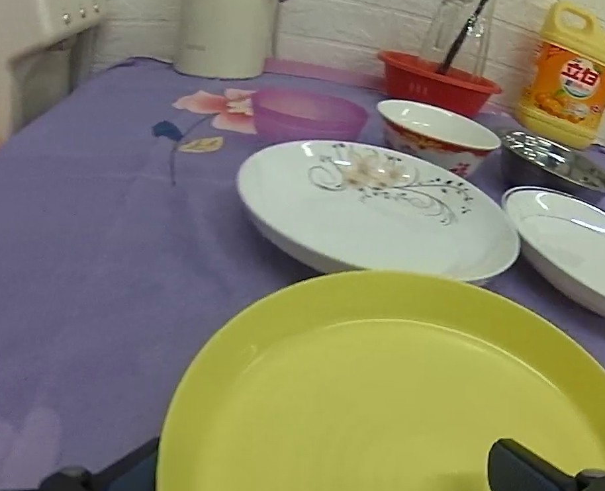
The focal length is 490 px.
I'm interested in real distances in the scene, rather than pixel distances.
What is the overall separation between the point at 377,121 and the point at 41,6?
17.06 inches

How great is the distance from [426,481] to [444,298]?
0.08 m

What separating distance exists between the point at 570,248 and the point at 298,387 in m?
0.29

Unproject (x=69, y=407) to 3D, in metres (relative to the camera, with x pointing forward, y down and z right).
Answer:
(0.170, 0.060, -0.092)

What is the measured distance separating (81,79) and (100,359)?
0.70 metres

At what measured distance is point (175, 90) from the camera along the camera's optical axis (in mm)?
556

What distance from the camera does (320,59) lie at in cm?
76.8

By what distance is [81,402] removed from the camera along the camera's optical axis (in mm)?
173

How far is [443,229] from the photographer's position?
33.1cm

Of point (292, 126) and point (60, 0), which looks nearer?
point (292, 126)

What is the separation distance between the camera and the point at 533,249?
28.6cm

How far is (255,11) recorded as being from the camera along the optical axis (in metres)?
0.61

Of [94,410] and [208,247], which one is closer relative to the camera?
[94,410]

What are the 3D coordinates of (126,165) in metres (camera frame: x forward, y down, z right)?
(0.358, -0.064, -0.134)

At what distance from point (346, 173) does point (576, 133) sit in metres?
0.55

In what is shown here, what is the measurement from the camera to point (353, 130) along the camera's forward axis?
39.5cm

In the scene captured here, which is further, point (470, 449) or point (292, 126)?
point (292, 126)

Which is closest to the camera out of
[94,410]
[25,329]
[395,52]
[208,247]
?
[94,410]

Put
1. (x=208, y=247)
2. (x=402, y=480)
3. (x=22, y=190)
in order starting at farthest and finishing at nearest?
(x=22, y=190) > (x=208, y=247) > (x=402, y=480)

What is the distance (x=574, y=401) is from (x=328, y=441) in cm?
10.5

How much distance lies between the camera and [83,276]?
0.785 feet

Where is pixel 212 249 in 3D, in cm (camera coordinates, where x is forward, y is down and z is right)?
(27.6, 0.2, -5.1)

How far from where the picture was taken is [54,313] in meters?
0.21
